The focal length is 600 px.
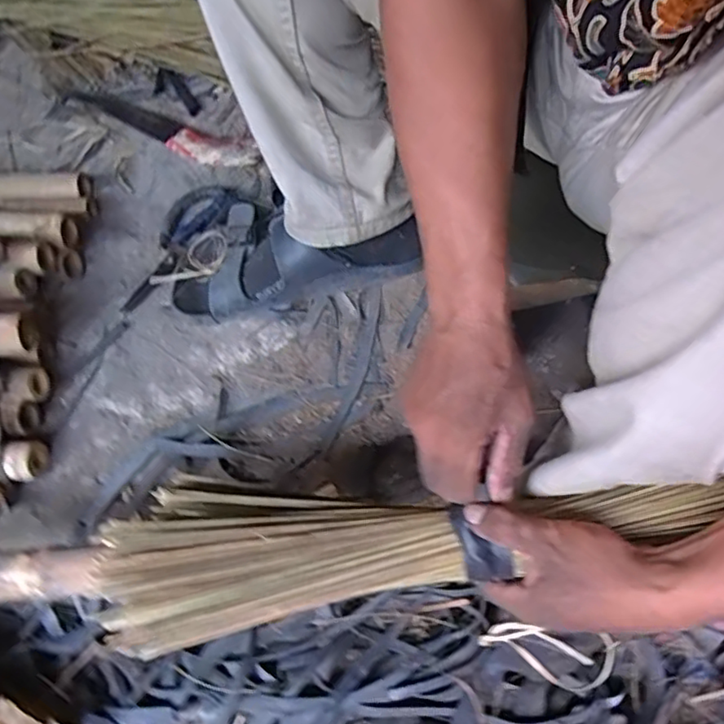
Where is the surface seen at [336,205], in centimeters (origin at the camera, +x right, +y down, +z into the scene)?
(-2.2, -14.6, 59.1)

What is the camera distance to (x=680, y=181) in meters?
0.209

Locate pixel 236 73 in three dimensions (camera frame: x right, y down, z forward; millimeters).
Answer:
(-104, -240, 540)

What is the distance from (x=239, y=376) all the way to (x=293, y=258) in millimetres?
139

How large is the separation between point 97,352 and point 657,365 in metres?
0.602

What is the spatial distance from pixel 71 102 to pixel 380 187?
55.9 cm

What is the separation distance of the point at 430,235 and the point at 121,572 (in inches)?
12.05

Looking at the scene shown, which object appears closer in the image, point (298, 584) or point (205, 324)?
point (298, 584)

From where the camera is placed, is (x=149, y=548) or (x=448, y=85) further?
(x=149, y=548)

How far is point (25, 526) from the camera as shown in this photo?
60.6 cm

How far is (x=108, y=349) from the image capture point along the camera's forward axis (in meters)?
0.679

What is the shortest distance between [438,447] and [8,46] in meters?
0.964

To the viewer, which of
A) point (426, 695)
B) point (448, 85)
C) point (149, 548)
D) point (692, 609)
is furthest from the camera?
point (426, 695)

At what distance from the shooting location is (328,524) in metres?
0.419

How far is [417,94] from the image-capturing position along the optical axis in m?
0.375

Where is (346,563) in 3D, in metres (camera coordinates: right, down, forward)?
(-0.011, 0.142, 0.409)

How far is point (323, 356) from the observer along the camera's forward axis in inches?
26.35

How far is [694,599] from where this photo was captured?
1.018 ft

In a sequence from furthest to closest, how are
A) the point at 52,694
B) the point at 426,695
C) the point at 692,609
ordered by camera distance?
the point at 52,694, the point at 426,695, the point at 692,609

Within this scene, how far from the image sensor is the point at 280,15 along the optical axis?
1.584 feet

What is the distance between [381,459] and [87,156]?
57.8 centimetres

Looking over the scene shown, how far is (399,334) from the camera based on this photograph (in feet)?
2.162

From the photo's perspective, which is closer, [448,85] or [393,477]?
[448,85]
